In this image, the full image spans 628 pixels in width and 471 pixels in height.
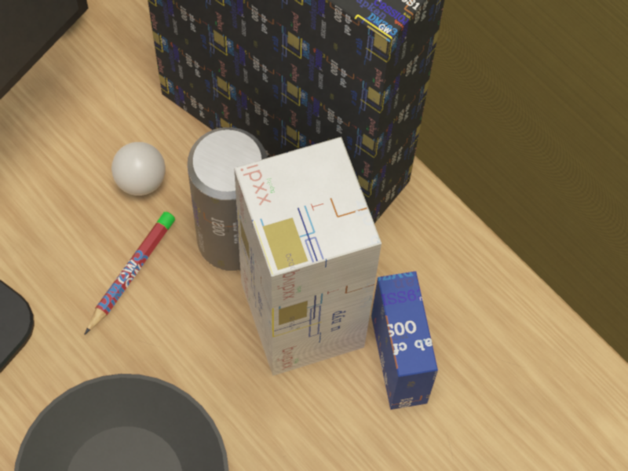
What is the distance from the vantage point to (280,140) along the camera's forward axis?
3.438 feet

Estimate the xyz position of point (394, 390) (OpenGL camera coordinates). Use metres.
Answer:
(0.055, -0.106, -0.997)

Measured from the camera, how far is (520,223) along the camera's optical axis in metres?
1.862

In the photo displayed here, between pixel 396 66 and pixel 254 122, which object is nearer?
pixel 396 66

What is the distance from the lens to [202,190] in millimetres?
958

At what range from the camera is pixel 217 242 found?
1.025 meters

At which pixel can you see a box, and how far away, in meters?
(306, 253), 0.874 meters

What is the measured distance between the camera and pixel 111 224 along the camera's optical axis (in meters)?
1.089

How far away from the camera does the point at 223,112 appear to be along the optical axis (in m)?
1.078

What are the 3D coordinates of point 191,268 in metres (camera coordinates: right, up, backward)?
(-0.090, -0.024, -1.077)

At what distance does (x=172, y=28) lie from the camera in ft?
3.343

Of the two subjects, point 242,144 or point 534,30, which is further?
point 534,30

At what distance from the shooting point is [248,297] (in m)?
1.051

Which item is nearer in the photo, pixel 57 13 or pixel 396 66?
pixel 396 66

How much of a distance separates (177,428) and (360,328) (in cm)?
14.5

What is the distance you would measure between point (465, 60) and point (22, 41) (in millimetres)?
825

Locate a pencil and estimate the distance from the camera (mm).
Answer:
[131,268], 1065 mm

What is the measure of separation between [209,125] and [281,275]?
0.274 metres

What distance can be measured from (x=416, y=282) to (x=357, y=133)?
114mm
